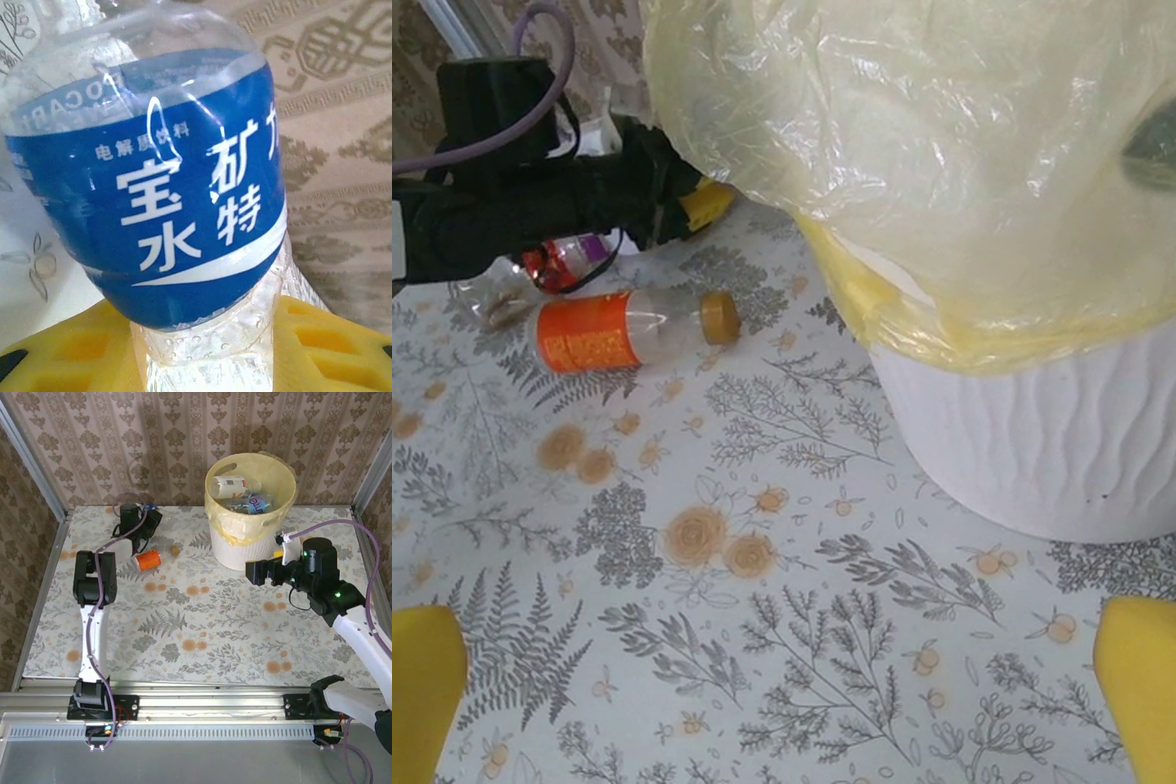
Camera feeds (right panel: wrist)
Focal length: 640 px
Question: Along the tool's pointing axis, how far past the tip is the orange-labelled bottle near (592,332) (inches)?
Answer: 15.1 inches

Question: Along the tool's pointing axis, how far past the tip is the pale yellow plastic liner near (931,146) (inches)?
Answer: 2.9 inches

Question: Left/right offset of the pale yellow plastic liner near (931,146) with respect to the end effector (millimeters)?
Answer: 33 millimeters to the right

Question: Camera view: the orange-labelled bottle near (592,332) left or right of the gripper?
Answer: left

